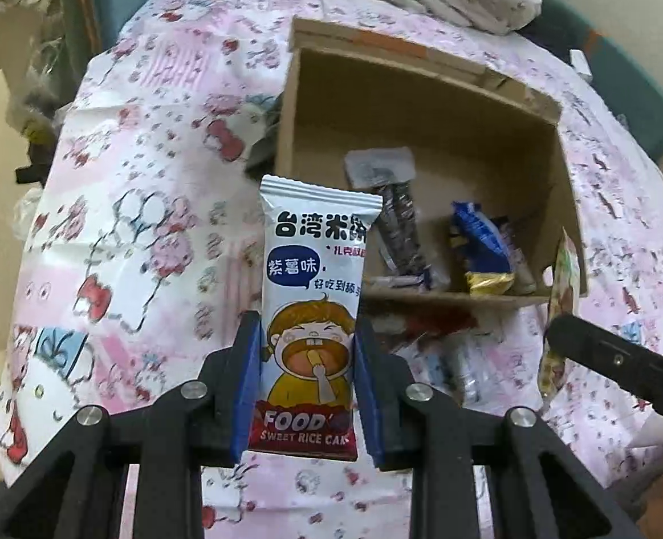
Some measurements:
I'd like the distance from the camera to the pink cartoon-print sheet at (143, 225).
The camera is 28.1 centimetres from the pink cartoon-print sheet at (143, 225).
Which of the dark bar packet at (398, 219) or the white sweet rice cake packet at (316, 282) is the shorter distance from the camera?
Closer: the white sweet rice cake packet
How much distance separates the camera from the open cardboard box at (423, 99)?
Maybe 28.7 centimetres.
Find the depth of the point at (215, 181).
Depth: 32.4 centimetres.
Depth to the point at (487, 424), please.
Close to 7.1 centimetres.
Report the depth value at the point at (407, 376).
The camera is 9.2 centimetres from the point at (407, 376).
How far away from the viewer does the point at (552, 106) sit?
Depth: 30.6 centimetres.
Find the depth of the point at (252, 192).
The point at (252, 192) sits about 33.0 centimetres away.
